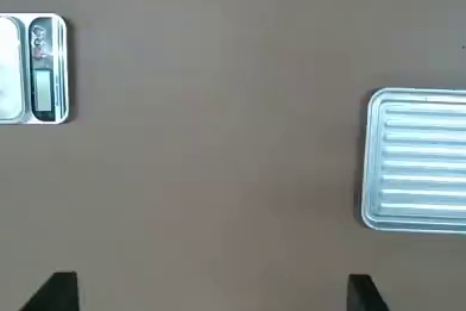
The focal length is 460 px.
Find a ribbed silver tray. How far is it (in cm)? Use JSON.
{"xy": [459, 161], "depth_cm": 64.0}
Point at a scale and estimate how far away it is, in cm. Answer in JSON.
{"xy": [20, 48], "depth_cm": 61.7}
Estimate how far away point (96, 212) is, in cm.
66.0
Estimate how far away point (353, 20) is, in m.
0.623
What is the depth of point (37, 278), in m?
0.672
